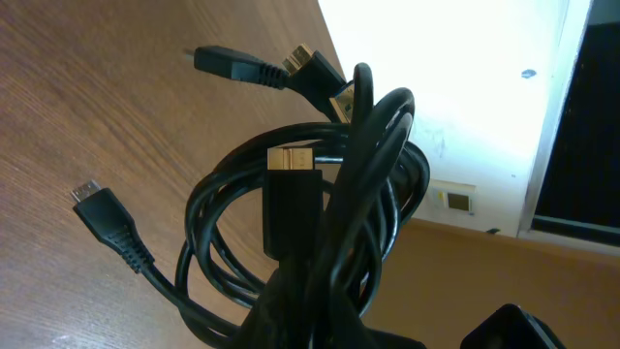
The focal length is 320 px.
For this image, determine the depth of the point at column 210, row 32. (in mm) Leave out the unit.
392

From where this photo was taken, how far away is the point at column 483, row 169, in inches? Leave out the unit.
28.7

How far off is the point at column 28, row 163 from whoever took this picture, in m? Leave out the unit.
0.264

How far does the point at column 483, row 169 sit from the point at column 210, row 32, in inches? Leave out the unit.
25.5

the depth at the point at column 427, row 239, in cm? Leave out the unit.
100.7

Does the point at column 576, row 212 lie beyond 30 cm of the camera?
yes

